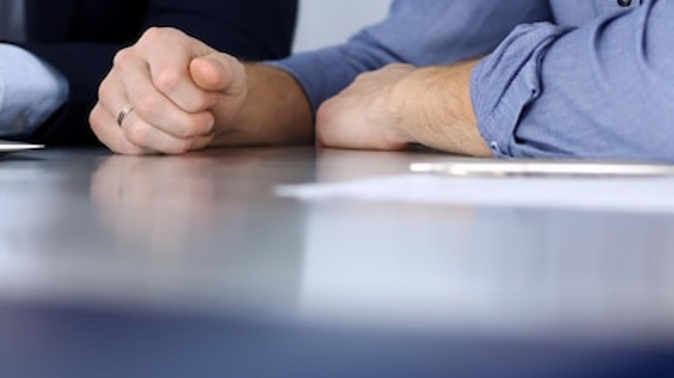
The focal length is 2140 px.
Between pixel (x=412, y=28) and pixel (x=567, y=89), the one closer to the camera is pixel (x=567, y=89).
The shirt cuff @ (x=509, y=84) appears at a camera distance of one hundred fifty-six centimetres.
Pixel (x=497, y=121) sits one hundred fifty-six centimetres from the camera.
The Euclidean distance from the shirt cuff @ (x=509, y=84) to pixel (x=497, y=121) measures three centimetres.
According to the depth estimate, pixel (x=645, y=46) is one hundred forty-eight centimetres from the camera.
